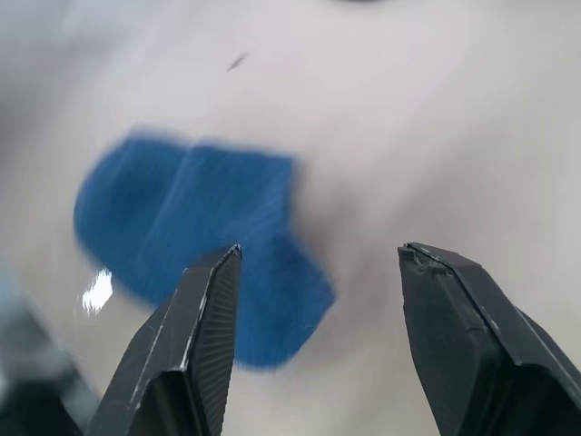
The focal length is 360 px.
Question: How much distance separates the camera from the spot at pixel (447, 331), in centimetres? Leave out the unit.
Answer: 6.9

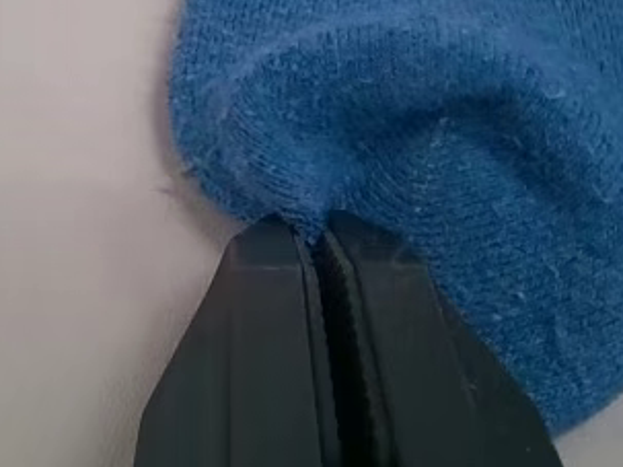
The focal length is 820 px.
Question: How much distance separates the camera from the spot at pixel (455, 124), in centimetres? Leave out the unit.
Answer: 10.2

